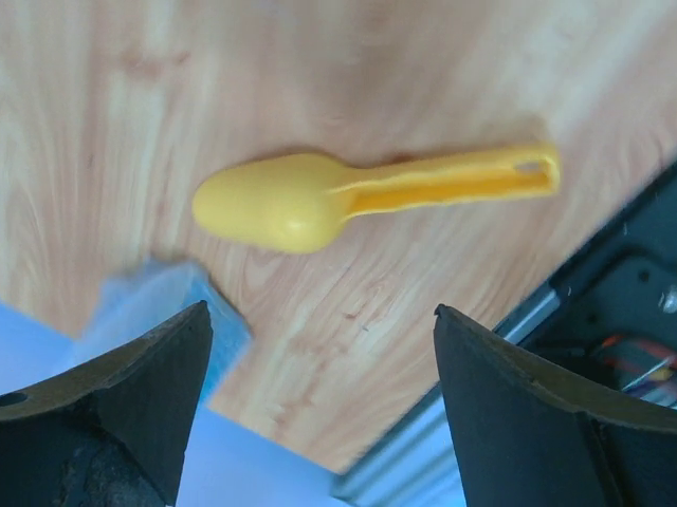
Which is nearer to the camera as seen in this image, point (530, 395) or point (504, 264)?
point (530, 395)

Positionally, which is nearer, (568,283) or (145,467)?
(145,467)

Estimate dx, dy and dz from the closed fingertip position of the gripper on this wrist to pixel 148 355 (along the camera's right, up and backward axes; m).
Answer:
(-0.035, -0.003, 0.053)

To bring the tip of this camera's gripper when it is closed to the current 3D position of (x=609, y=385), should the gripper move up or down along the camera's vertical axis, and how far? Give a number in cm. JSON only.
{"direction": "down", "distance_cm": 6.2}

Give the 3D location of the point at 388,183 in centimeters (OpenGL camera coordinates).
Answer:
(2.8, 3.9, -25.4)

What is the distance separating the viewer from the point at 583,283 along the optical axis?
281 mm

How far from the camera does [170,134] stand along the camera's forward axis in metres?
0.30

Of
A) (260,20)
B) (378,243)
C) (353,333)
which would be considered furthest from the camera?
(353,333)

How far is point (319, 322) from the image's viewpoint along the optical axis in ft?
1.19

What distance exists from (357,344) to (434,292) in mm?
85

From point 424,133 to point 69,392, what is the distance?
22.2 centimetres

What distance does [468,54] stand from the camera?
22.8cm

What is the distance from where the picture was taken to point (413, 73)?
23.9 centimetres

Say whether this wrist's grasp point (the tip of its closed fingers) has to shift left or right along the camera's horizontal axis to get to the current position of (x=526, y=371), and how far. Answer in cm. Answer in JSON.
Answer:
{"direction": "right", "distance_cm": 4.3}

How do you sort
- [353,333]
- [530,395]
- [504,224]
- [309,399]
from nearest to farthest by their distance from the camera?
[530,395] < [504,224] < [353,333] < [309,399]

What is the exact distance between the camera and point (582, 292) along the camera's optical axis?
284 mm

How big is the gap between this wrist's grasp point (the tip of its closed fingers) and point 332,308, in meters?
0.20

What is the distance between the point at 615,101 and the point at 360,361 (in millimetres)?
253

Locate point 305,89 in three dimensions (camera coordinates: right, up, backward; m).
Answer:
(-0.019, 0.093, -0.258)

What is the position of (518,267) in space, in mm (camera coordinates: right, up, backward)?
(113, -9, -290)

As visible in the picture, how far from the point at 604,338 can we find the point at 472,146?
0.509 ft

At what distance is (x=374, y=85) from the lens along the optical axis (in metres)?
0.25

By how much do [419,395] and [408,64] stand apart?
0.860 ft

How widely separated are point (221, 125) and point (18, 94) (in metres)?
0.15

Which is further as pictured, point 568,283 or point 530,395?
point 568,283

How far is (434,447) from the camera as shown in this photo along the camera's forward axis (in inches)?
16.43

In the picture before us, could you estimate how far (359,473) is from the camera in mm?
475
